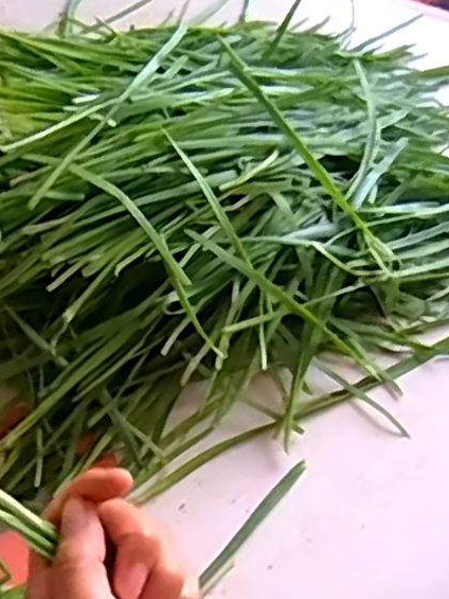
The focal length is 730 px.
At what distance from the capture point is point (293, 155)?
0.446 m

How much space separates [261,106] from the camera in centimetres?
44.9

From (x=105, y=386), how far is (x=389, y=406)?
0.156m

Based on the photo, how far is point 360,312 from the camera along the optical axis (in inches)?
17.38

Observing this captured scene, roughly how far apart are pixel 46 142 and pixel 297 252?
0.151m

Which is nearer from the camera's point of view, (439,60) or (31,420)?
(31,420)

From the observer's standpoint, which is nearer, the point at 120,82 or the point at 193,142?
the point at 193,142

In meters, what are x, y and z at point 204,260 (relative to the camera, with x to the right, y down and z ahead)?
(-0.011, -0.021, 0.404)

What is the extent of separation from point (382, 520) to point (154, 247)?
18.0 cm

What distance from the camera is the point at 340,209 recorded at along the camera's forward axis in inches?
17.45

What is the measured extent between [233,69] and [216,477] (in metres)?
0.254

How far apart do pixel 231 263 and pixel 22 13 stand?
0.483 metres

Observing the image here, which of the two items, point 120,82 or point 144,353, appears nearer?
point 144,353

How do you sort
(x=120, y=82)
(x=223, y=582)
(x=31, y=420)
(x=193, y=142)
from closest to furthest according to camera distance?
(x=223, y=582) → (x=31, y=420) → (x=193, y=142) → (x=120, y=82)

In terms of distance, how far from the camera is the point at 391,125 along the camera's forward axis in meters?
0.542

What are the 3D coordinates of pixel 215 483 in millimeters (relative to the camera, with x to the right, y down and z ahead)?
(-4, 95, 379)

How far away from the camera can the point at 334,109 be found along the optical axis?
490 mm

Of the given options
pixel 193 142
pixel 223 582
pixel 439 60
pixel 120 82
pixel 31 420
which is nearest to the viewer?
pixel 223 582

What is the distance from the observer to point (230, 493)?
1.228ft

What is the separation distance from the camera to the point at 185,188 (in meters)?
0.403

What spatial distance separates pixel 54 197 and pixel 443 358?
0.236 m

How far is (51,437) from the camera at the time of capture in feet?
1.258

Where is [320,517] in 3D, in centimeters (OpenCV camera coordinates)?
(4.8, 10.9, 36.5)
